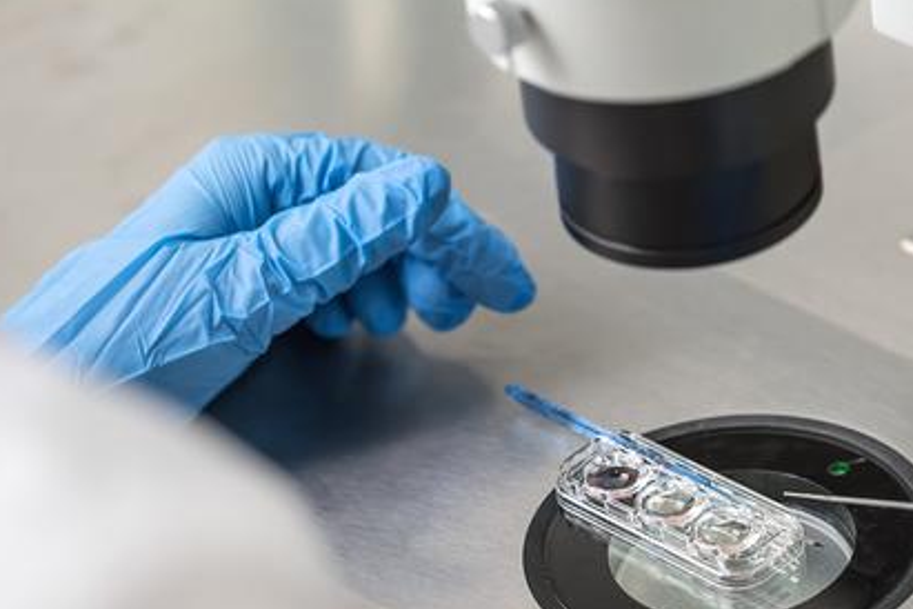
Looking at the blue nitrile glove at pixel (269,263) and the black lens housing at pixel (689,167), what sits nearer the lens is the black lens housing.
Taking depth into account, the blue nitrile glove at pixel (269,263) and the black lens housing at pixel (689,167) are 173 mm apart.
